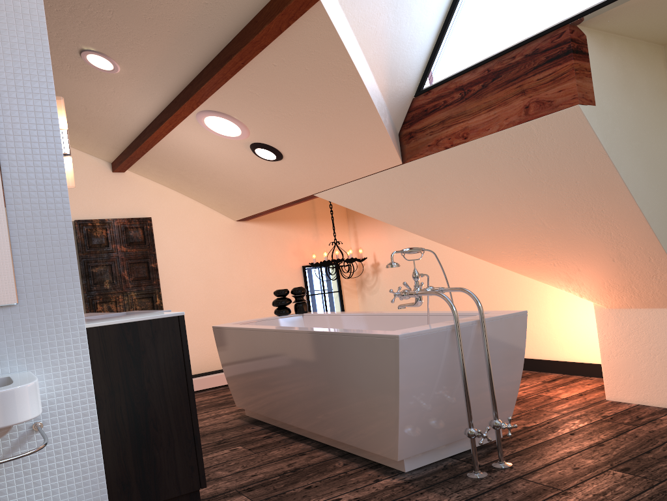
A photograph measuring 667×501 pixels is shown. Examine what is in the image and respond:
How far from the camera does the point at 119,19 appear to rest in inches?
115

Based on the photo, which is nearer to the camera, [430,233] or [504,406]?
[504,406]

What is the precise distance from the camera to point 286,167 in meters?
4.16

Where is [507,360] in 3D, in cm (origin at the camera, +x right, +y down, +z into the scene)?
(82, 41, 274)

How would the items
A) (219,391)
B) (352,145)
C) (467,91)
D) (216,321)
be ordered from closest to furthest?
(467,91) → (352,145) → (219,391) → (216,321)

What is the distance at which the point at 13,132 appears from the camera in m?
1.64

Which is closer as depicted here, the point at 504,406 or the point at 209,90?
the point at 504,406

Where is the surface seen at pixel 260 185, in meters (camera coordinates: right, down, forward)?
(-0.59, -0.71, 4.64)

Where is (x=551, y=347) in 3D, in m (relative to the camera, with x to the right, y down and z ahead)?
(1.66, 0.56, 4.39)

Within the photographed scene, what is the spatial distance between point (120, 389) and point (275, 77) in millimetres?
1865

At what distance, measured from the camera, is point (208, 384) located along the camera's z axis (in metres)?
5.22

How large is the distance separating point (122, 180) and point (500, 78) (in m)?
3.56

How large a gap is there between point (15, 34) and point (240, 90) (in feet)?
5.64

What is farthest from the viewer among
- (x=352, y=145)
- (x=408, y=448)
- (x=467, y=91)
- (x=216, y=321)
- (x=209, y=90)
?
(x=216, y=321)

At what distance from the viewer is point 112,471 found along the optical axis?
6.42 ft

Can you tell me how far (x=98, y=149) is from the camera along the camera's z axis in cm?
485

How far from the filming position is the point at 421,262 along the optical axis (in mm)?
5497

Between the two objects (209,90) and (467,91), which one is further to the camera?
(209,90)

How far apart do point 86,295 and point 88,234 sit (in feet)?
1.72

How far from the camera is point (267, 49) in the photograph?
286cm

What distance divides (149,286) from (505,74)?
141 inches

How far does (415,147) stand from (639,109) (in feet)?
3.90

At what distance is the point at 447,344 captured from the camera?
250cm
